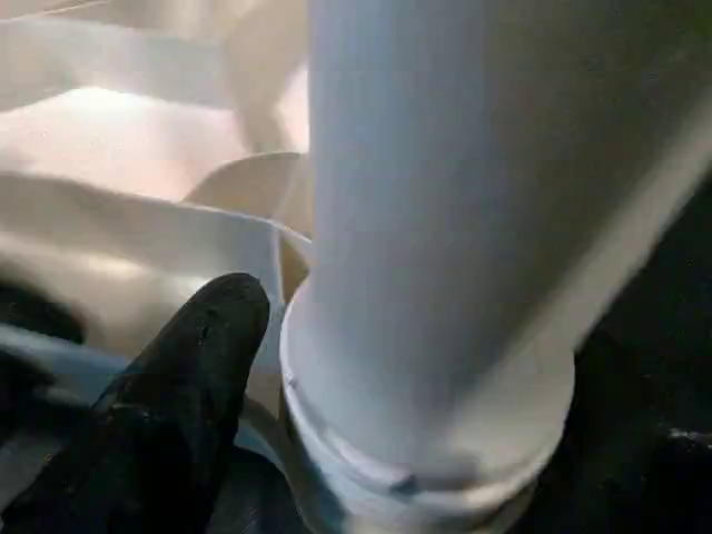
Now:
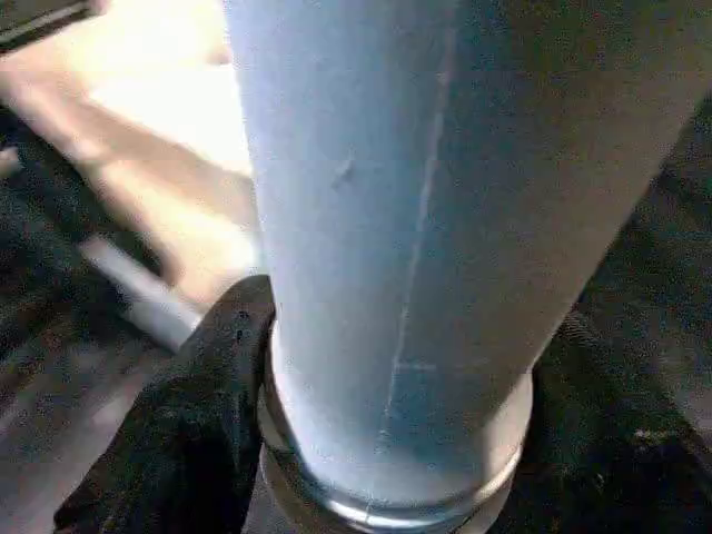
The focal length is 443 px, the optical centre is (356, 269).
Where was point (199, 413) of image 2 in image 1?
on the gripper
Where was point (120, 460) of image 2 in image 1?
on the gripper
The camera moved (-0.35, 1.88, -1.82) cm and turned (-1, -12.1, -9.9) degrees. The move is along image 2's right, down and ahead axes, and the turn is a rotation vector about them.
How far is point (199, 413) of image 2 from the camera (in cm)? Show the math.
In image 1: it moves with the camera, so can't triangulate
Estimated depth ≈ 6.7 cm
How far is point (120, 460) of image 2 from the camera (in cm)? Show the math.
In image 1: it moves with the camera, so can't triangulate
Estimated depth ≈ 6.1 cm
